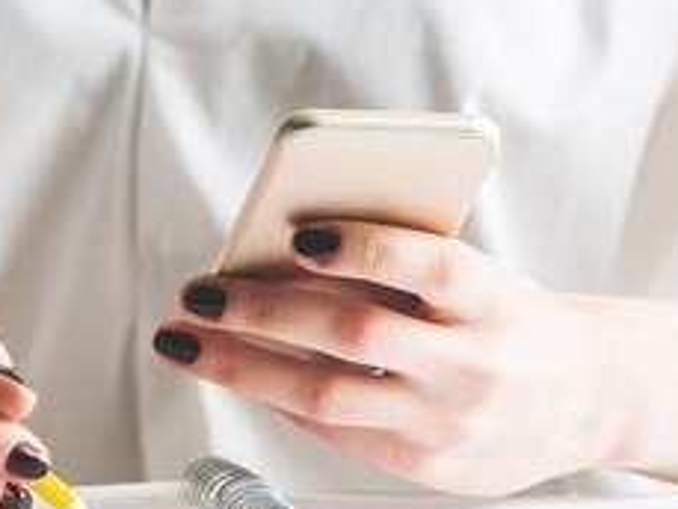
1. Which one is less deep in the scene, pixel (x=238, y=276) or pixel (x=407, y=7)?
Pixel (x=238, y=276).
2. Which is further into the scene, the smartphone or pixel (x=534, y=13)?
Pixel (x=534, y=13).
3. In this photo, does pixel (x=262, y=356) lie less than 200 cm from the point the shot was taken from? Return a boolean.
True
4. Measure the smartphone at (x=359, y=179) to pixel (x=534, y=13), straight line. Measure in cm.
42.0 cm.
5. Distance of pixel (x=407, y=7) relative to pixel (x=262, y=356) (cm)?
36.6 cm.
